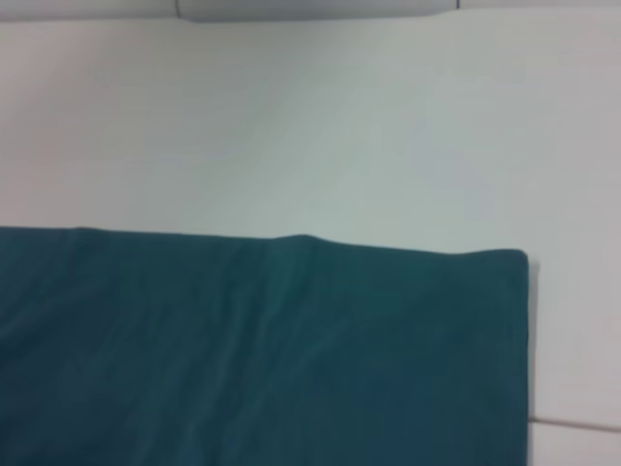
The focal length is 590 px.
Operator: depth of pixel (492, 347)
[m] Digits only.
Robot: 0.38
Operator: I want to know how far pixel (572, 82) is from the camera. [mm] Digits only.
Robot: 641
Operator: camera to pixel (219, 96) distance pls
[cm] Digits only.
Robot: 70
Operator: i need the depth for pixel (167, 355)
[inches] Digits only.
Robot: 16
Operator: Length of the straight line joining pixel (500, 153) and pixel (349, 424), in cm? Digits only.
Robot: 31
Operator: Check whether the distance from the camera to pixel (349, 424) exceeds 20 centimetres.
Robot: yes
